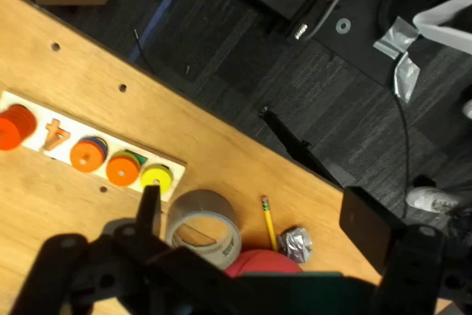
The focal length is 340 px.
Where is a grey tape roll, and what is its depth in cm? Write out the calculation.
Pixel: (200, 203)
Edge pixels: (170, 208), (241, 241)
Span in the image = sqrt((241 - 170)**2 + (241 - 208)**2) = 78 px
True span ~ 9.2 cm
Distance = focal length * true span / span in the image = 340 * 9.2 / 78 = 40.1 cm
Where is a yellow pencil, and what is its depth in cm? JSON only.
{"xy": [263, 198], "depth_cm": 42.0}
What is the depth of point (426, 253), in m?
0.099
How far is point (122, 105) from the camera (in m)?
0.379
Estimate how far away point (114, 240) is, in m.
0.111
